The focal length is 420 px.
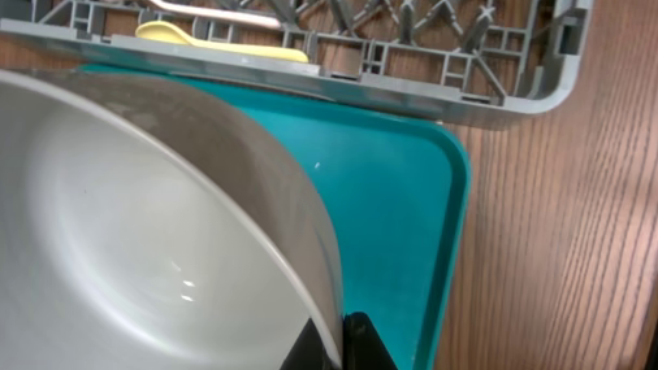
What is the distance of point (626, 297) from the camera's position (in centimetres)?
36.0

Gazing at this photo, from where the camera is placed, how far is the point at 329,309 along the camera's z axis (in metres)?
0.077

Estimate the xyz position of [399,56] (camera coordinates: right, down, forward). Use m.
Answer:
(0.062, -0.112, 0.365)

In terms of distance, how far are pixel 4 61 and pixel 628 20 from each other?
60.2cm

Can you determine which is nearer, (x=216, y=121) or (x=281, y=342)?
(x=216, y=121)

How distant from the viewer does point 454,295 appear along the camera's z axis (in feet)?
1.263

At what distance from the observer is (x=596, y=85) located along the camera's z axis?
35.0 centimetres

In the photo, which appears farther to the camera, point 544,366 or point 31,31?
point 544,366

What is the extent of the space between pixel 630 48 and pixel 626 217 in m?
0.143

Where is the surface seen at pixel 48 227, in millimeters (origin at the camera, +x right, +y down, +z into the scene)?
(-82, 12, 125)

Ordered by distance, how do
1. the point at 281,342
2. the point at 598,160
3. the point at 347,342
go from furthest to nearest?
the point at 598,160 → the point at 281,342 → the point at 347,342

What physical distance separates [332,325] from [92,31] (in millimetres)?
440

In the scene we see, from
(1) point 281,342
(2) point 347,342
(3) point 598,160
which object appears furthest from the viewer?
(3) point 598,160

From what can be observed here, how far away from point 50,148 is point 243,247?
5.7 cm

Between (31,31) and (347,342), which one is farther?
(31,31)

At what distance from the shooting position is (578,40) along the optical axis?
26.5 centimetres

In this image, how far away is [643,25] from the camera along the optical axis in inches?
13.39

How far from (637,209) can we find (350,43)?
0.942 ft

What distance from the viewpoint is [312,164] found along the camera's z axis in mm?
394

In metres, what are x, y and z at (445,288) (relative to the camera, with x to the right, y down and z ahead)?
(0.103, 0.092, 0.372)

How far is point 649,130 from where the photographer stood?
34.6 centimetres

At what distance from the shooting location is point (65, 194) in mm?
121

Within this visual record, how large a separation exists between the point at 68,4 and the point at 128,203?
390 millimetres
